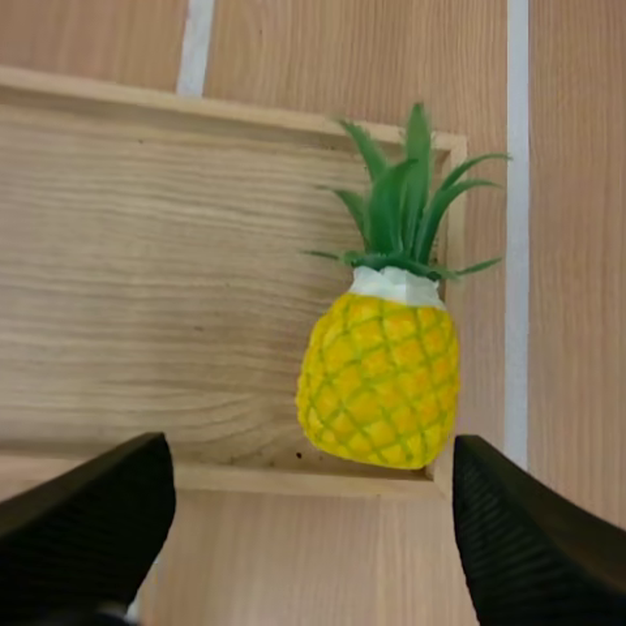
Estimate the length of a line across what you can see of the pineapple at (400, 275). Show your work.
Physical size ≈ 11.4 cm
Opposite edges: (360, 460), (431, 137)
Apparent size = √((431 - 360)² + (460 - 137)²) = 331 px
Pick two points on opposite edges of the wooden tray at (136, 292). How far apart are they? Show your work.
Physical size ≈ 15.9 cm
Opposite edges: (189, 487), (207, 100)
Apparent size = √((207 - 189)² + (487 - 100)²) = 387 px
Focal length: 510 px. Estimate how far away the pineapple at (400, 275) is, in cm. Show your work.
Distance from the camera = focal length × physical size / apparent size = 510 × 11.4 / 331 = 17.6 cm
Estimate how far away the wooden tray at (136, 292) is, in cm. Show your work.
Distance from the camera = focal length × physical size / apparent size = 510 × 15.9 / 387 = 21.0 cm
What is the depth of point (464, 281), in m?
0.242
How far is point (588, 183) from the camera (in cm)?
26.2
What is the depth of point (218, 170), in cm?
22.6
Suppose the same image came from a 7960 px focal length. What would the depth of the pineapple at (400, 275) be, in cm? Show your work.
Distance from the camera = focal length × physical size / apparent size = 7960 × 11.4 / 331 = 274.2 cm
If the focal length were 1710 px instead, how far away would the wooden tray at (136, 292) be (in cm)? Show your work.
Distance from the camera = focal length × physical size / apparent size = 1710 × 15.9 / 387 = 70.3 cm
